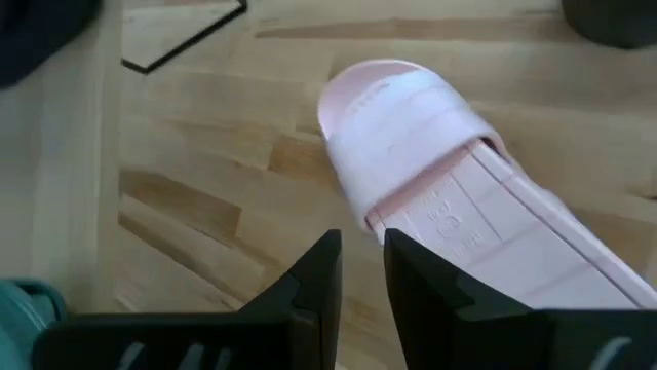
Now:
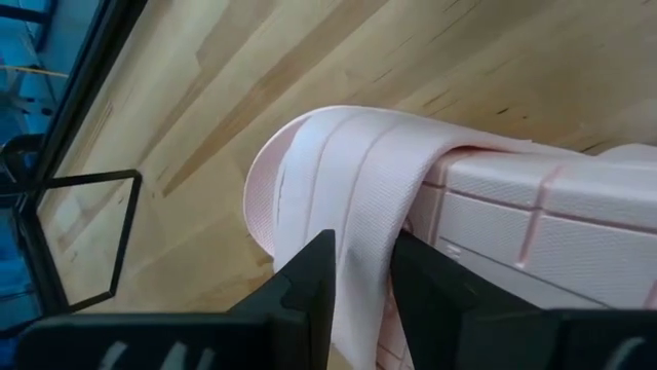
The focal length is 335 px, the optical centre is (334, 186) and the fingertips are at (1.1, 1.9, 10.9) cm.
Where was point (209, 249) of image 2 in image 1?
[266, 96]
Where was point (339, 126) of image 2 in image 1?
[431, 88]
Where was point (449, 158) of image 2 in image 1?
[480, 140]
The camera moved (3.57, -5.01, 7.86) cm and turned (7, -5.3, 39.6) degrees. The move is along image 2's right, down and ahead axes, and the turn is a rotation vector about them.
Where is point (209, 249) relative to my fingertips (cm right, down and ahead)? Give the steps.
Same point in image 1: (266, 96)
Lens distortion: small
Without the rotation = (266, 96) rotated by (-7, 5.3, -39.6) degrees = (270, 188)
Disparity in x = 270 - 209 = 61 px
Pixels from centre = 270 - 334 = -64 px
Depth = (focal length · move right - pixels from centre · move ahead) / disparity = (335 · 3.57 - (-64) · 7.86) / 61 = (1195.95 - (-503.04)) / 61 = 1698.99 / 61 = 27.9 cm
Right of the camera = (x - centre x) · depth / focal length = (209 - 334) · 27.9 / 335 = -10.4 cm
Down from the camera = (y - centre y) · depth / focal length = (249 - 186) · 27.9 / 335 = 5.2 cm
Offset = (right, down, depth) - fingertips = (-10.4, 5.2, 27.9) - (1.1, 1.9, 10.9) = (-11.5, 3.3, 17.0) cm
Between the fingers? no
